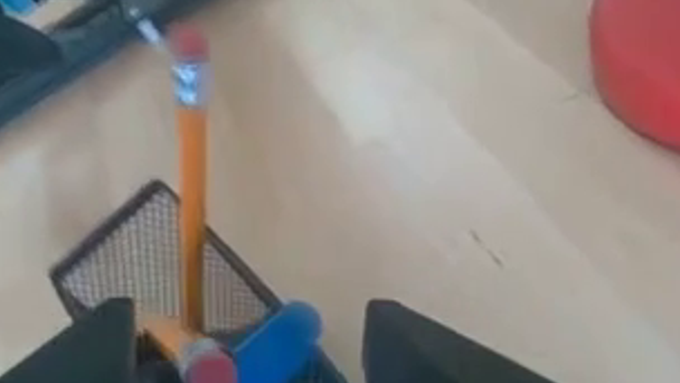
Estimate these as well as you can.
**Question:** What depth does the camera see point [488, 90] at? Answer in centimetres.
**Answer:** 38.0 centimetres

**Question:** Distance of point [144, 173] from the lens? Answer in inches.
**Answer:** 17.7 inches

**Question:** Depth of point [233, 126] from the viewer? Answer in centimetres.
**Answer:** 44.4 centimetres

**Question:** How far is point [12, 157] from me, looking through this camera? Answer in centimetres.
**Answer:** 53.4 centimetres

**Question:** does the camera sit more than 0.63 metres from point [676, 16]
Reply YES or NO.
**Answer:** NO

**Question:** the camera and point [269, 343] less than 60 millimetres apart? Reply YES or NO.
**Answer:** NO

